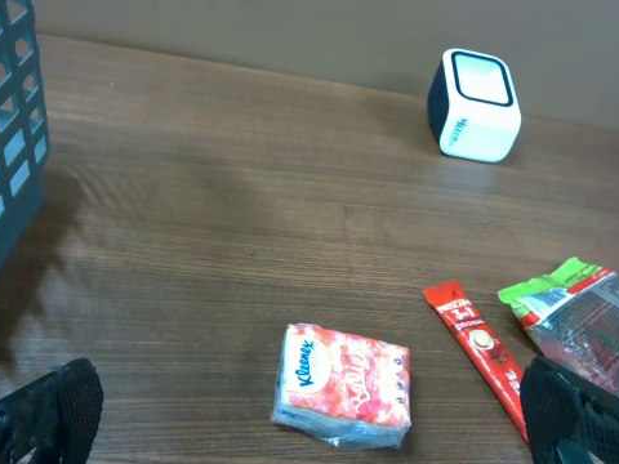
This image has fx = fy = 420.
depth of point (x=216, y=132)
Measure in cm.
About 43.7cm from the camera.

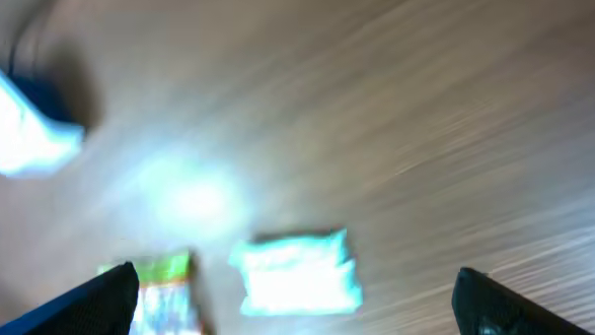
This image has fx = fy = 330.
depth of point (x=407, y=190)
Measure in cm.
About 32.3cm from the camera.

